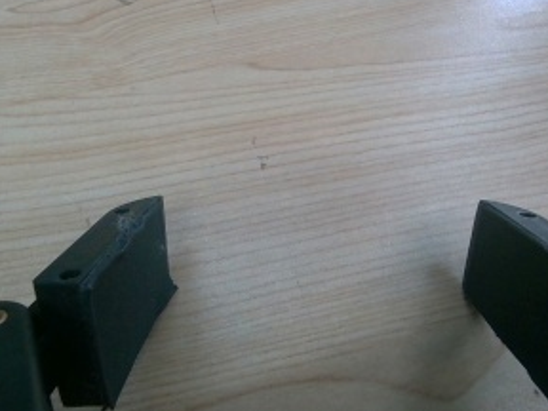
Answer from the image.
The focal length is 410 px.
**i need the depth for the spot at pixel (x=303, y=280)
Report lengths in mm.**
Close to 102 mm.

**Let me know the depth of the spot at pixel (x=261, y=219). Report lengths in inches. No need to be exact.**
4 in or so.

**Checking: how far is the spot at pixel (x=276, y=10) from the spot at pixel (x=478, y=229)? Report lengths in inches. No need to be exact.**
Around 4 in.

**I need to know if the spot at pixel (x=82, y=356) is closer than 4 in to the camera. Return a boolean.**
true

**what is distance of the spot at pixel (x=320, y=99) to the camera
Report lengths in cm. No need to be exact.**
Around 13 cm.

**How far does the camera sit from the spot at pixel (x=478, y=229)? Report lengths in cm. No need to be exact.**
Somewhere near 9 cm.

